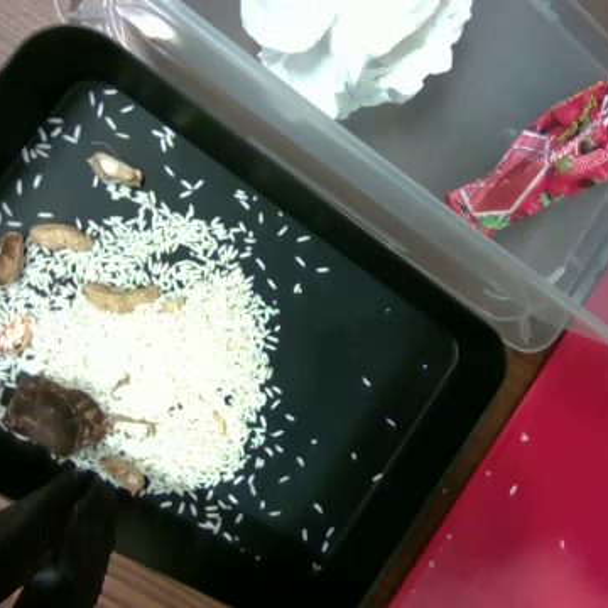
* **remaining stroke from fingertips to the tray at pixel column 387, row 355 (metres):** 0.200
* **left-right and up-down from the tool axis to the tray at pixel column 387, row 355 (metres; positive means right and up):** [0.007, -0.092]
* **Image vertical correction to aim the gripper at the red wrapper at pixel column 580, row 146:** up
